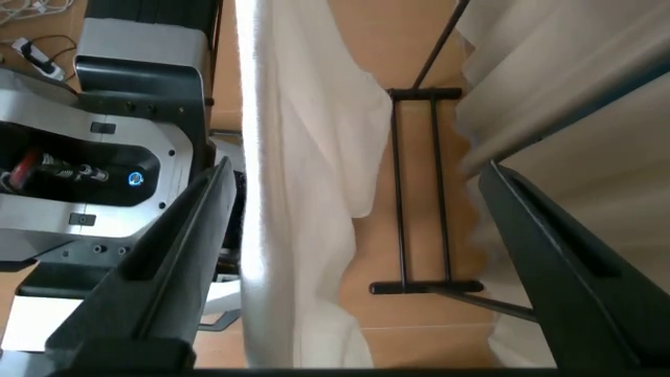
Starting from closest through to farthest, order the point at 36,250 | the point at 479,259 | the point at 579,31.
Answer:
the point at 36,250, the point at 579,31, the point at 479,259

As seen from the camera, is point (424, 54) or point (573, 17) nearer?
point (573, 17)

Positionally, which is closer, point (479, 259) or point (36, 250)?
point (36, 250)

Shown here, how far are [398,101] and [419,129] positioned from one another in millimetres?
139

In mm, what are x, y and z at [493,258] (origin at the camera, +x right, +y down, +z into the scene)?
(560, 250, 1162)

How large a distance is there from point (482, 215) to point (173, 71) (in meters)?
1.14

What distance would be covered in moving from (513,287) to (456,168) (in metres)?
0.48

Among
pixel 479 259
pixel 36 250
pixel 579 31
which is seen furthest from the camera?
pixel 479 259

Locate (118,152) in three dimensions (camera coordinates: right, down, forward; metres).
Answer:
(-0.239, -0.038, 0.378)

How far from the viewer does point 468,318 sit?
118.8 cm

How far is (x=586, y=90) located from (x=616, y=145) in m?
0.13

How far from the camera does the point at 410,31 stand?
1.37m

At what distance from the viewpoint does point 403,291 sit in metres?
1.20

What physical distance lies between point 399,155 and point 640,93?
778mm

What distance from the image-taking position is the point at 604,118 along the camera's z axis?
639 mm

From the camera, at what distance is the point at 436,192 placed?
1.26 m

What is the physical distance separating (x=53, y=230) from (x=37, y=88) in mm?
151

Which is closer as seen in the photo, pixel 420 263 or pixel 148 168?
pixel 148 168

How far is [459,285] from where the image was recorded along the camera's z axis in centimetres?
116.5

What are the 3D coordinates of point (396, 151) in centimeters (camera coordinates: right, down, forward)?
(24.7, -13.2, 129.3)

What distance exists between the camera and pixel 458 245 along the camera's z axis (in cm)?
122.1

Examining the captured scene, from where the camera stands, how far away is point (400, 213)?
124.8cm

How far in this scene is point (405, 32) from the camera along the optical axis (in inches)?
53.81
